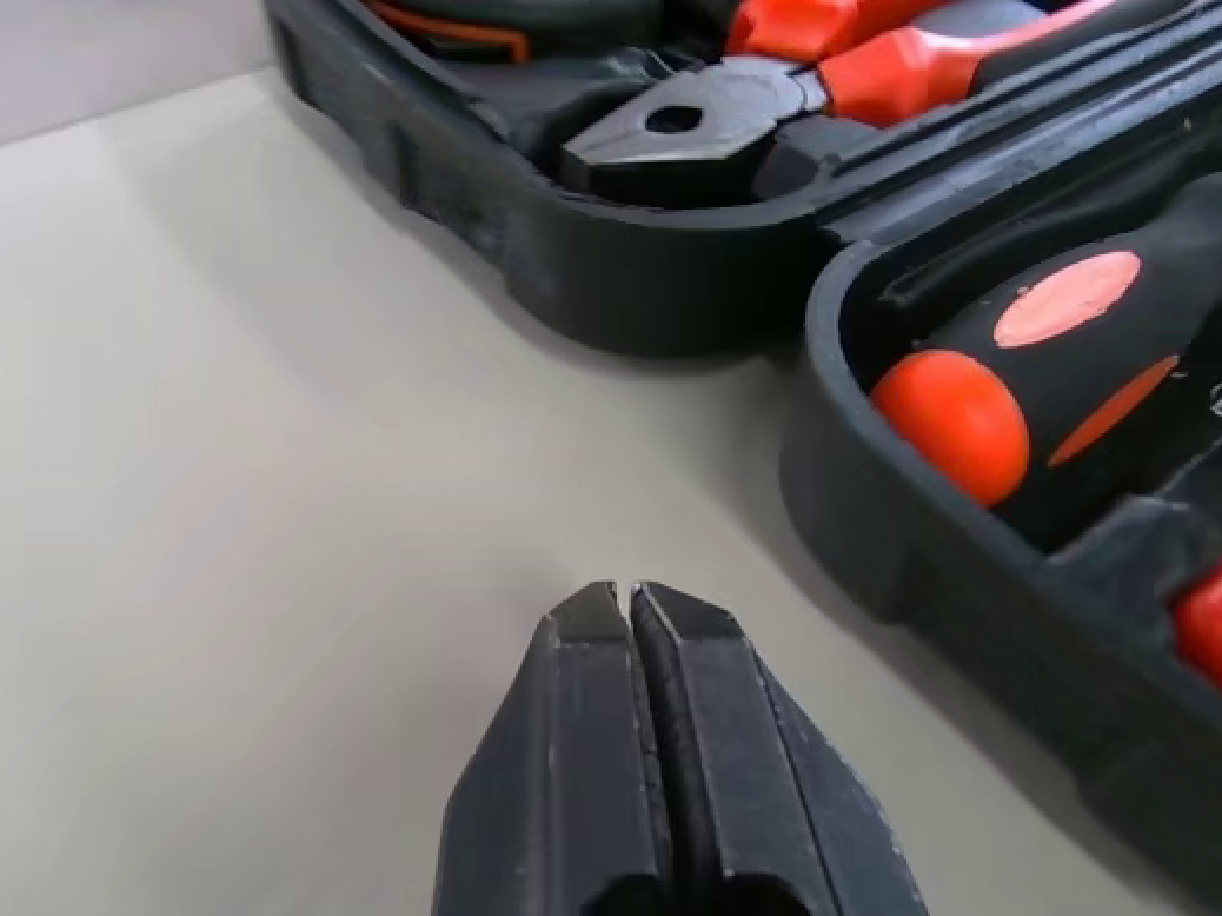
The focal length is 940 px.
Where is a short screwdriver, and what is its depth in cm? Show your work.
Location: (1013, 389)
Opposite edges: (1057, 257), (1158, 387)
Span in the image = √((1158 - 1057)² + (387 - 257)²) = 165 px
Real span ≈ 2.1 cm
Depth = focal length × real span / span in the image = 940 × 2.1 / 165 = 12.0 cm
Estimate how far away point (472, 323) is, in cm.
15.7
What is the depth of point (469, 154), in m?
0.137
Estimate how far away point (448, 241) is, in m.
0.171
